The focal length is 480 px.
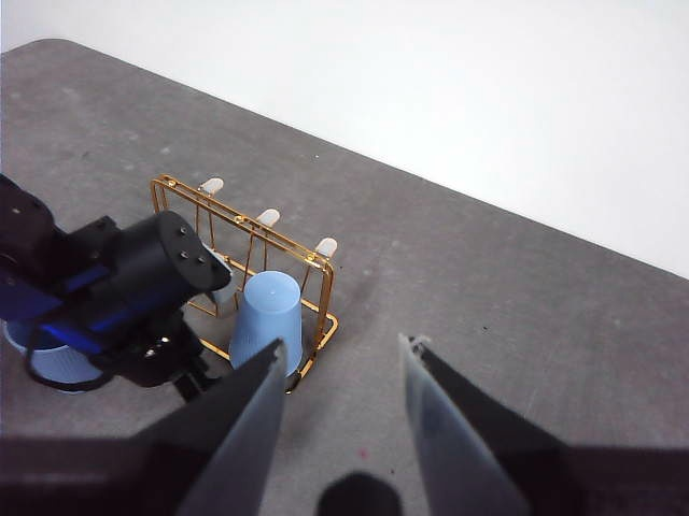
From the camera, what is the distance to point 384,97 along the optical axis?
83.3 cm

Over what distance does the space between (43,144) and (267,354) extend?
827 mm

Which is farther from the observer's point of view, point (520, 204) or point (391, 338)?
point (520, 204)

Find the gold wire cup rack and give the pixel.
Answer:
(184,198)

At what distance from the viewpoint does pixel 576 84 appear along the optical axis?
0.709 metres

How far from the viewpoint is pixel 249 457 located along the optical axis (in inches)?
3.66

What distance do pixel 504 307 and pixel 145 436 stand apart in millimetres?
686

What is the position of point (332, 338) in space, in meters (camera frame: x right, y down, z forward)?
(-0.027, 0.106, 0.628)

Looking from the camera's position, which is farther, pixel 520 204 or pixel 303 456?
pixel 520 204

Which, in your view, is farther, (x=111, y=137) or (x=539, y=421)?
(x=111, y=137)

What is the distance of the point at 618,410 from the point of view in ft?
2.069

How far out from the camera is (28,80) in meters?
0.868

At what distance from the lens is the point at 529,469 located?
6.6cm

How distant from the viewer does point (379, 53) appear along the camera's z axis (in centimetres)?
78.7

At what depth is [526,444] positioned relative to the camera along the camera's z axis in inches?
3.16

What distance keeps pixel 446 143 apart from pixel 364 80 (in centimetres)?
17.7

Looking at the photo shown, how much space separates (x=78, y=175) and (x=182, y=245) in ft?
1.720

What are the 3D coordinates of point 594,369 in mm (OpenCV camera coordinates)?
(331, 155, 668)
